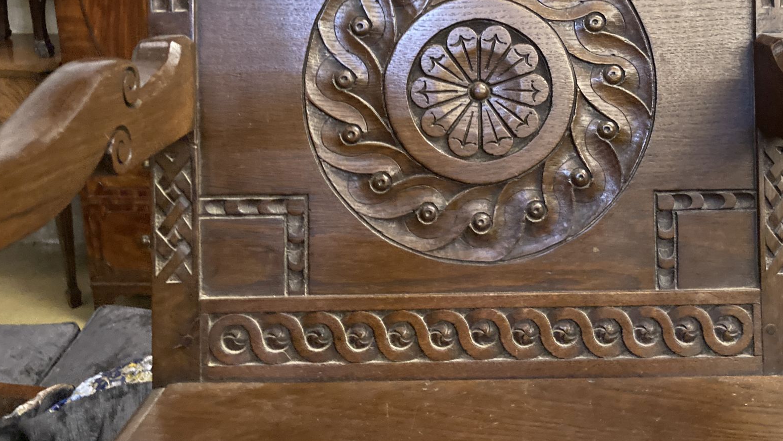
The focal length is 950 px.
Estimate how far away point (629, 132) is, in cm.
87.0
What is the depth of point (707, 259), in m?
0.864
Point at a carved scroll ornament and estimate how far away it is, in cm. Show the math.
Position in the image: (479, 333)
Edges: (209, 337), (753, 329)
Size in pixels = sqrt((753 - 209)**2 + (337 - 329)**2) = 544 px
True size ~ 48.8 cm
Distance = focal length * true size / size in pixels = 950 * 48.8 / 544 = 85.2 cm
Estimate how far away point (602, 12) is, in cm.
86.7
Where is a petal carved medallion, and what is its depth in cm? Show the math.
Position in the image: (479, 90)
Edges: (306, 69), (651, 111)
Size in pixels = sqrt((651 - 306)**2 + (111 - 69)**2) = 348 px
True size ~ 31.6 cm
Distance = focal length * true size / size in pixels = 950 * 31.6 / 348 = 86.3 cm
